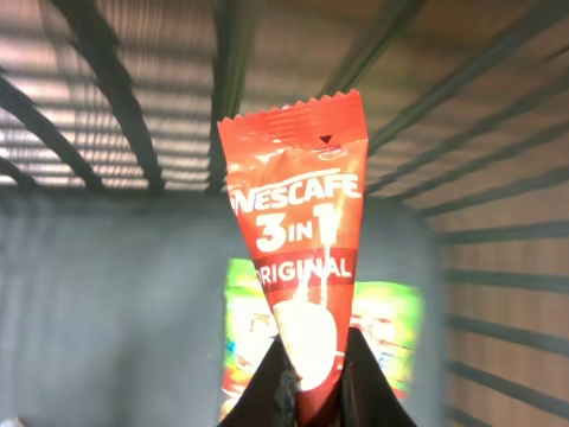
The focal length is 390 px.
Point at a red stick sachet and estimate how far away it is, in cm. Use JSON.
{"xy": [295, 147], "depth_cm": 7.9}
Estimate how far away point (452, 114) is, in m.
0.18
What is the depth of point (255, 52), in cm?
12.2
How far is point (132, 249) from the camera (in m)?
0.26
